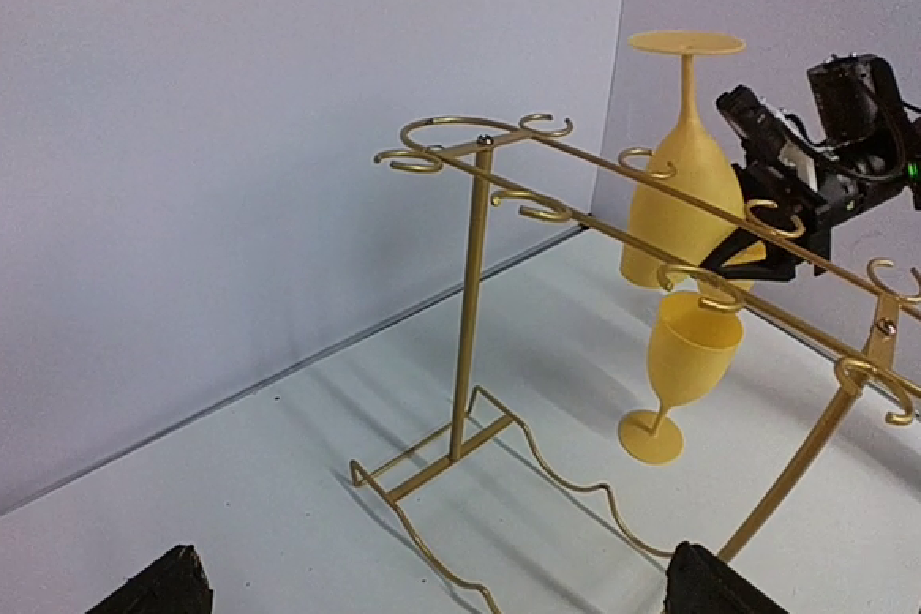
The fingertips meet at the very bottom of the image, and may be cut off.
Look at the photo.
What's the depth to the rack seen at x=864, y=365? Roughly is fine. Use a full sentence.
The distance between the lens and the rack is 15 cm.
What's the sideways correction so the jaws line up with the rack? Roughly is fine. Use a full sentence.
The lateral shift required before the jaws line up with the rack is 15 cm to the right.
